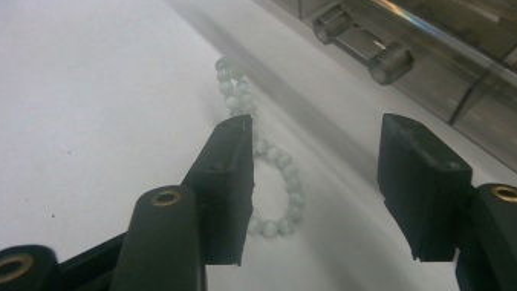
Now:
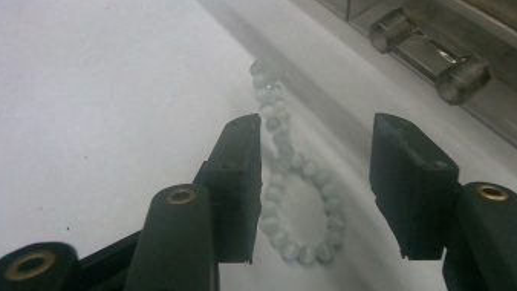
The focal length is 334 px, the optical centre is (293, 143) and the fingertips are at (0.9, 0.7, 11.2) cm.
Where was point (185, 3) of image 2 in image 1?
[162, 11]
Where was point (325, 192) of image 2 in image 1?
[286, 173]
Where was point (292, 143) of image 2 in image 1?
[258, 132]
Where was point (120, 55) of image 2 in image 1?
[101, 60]
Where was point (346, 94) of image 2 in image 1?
[309, 87]
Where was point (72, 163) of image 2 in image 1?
[57, 158]
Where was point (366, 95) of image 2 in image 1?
[328, 88]
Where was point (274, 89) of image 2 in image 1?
[240, 84]
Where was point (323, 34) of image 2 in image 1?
[289, 34]
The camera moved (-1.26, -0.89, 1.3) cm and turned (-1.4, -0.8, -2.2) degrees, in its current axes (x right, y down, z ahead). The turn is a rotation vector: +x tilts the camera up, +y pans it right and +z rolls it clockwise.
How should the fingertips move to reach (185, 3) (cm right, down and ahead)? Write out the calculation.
Same point in image 1: (162, 11)
Lens distortion: small
Corrected for the turn = (162, 11) rotated by (1.4, 0.8, 2.2) degrees = (171, -3)
Disparity in x = 171 - 185 = -14 px
Pixels from centre = 171 - 293 = -122 px
Depth = (focal length * move right - pixels from centre * move ahead) / disparity = (334 * (-1.26) - (-122) * 1.3) / (-14) = (-420.84 - (-158.6)) / (-14) = -262.24 / (-14) = 18.7 cm
Right of the camera = (x - centre x) * depth / focal length = (185 - 293) * 18.7 / 334 = -6.0 cm
Down from the camera = (y - centre y) * depth / focal length = (3 - 143) * 18.7 / 334 = -7.8 cm
From the fingertips = (right, down, depth) - fingertips = (-6.0, -7.8, 18.7) - (0.9, 0.7, 11.2) = (-6.9, -8.5, 7.5) cm
Between the fingers? no
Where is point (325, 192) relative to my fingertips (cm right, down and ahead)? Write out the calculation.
Same point in image 1: (286, 173)
Lens distortion: small
Corrected for the turn = (286, 173) rotated by (1.4, 0.8, 2.2) degrees = (290, 165)
Disparity in x = 290 - 325 = -35 px
Pixels from centre = 290 - 293 = -3 px
Depth = (focal length * move right - pixels from centre * move ahead) / disparity = (334 * (-1.26) - (-3) * 1.3) / (-35) = (-420.84 - (-3.9)) / (-35) = -416.94 / (-35) = 11.9 cm
Right of the camera = (x - centre x) * depth / focal length = (325 - 293) * 11.9 / 334 = 1.1 cm
Down from the camera = (y - centre y) * depth / focal length = (192 - 143) * 11.9 / 334 = 1.7 cm
From the fingertips = (right, down, depth) - fingertips = (1.1, 1.7, 11.9) - (0.9, 0.7, 11.2) = (0.2, 1.0, 0.7) cm
Between the fingers? maybe
